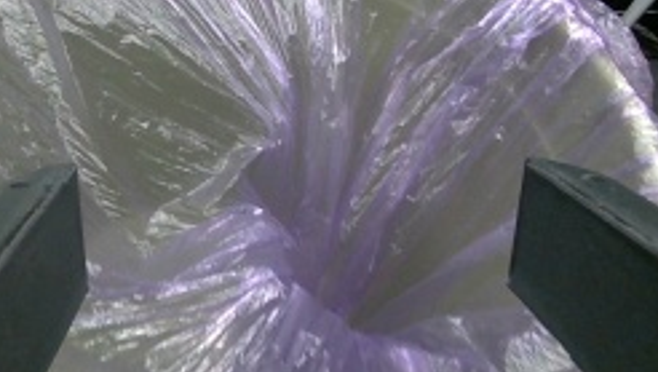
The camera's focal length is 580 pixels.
Estimate, in the real 3D scene, the distance from point (4, 354) to point (4, 151).
9.3 cm
I'd like the distance from the camera to point (1, 6).
14.7 cm
What distance separates point (514, 41) from the camera?
21.0 cm
